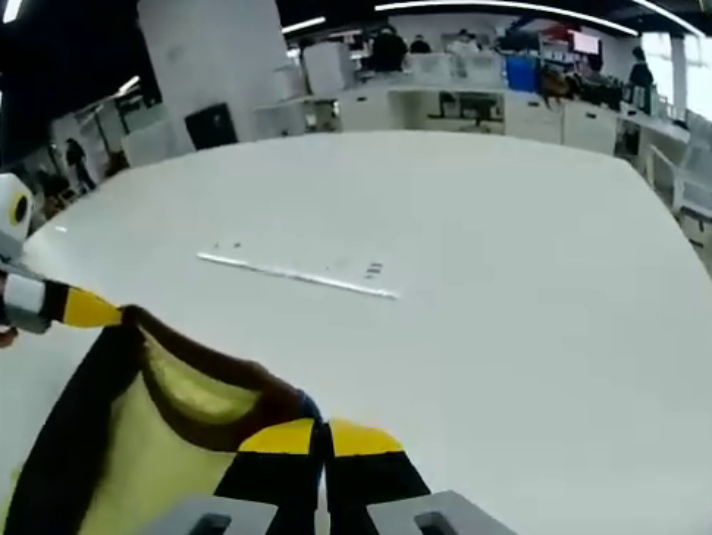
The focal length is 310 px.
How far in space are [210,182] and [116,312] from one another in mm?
594

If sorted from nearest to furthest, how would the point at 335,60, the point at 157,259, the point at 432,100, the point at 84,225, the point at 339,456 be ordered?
the point at 339,456 < the point at 157,259 < the point at 84,225 < the point at 335,60 < the point at 432,100

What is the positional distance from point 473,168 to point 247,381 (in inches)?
20.19

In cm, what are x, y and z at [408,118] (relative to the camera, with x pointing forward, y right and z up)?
(231.4, 45.2, 121.3)

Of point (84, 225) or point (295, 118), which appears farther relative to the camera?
point (295, 118)

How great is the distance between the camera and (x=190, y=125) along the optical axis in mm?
2117

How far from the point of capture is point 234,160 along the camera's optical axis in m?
0.824

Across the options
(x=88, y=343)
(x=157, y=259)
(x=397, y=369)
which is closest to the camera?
(x=397, y=369)

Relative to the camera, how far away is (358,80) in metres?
2.505

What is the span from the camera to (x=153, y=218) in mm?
583

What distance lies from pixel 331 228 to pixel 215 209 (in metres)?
0.270

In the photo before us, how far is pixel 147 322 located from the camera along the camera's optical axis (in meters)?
0.171

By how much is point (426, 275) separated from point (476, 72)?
2.043m

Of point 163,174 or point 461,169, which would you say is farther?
point 163,174

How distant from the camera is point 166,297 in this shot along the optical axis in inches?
13.06

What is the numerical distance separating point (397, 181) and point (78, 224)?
3.630 ft

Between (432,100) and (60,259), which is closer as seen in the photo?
(60,259)

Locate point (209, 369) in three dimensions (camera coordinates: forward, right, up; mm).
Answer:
(146, -78, -54)

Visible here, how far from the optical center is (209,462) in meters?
0.163

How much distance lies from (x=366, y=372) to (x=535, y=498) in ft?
0.502

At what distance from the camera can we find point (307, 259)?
1.149 ft

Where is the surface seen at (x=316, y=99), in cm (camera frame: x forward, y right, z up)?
(209.7, -26.8, 127.5)

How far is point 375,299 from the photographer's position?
0.933 feet
